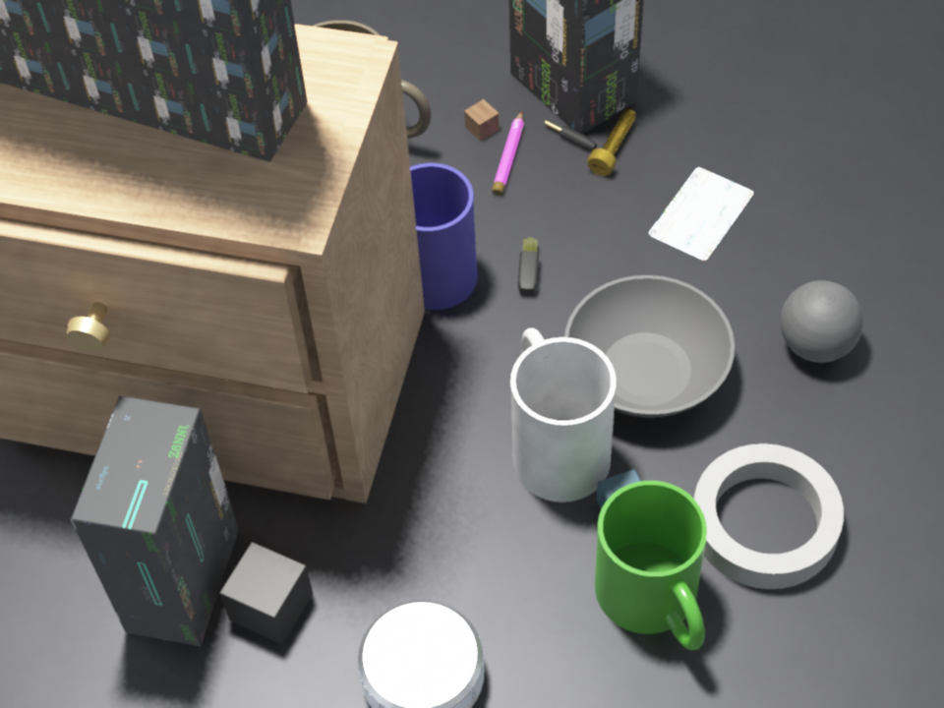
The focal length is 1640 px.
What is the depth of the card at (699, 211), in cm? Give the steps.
Real size: about 5.3 cm
Opposite edges: (676, 195), (726, 231)
Size in the image = sqrt((726 - 676)^2 + (231 - 195)^2) = 62 px
Depth = focal length * real size / size in the image = 1640 * 5.3 / 62 = 140.2 cm
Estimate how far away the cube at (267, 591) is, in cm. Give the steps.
Real size: about 5.9 cm
Opposite edges: (246, 627), (287, 558)
Size in the image = sqrt((287 - 246)^2 + (627 - 558)^2) = 80 px
Depth = focal length * real size / size in the image = 1640 * 5.9 / 80 = 121.0 cm
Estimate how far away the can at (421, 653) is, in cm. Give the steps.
Real size: about 8.3 cm
Opposite edges: (359, 653), (482, 653)
Size in the image = 482 - 359 = 123 px
Depth = focal length * real size / size in the image = 1640 * 8.3 / 123 = 110.7 cm
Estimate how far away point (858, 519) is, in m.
1.198
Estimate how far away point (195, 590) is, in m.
1.124
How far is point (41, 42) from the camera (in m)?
1.011
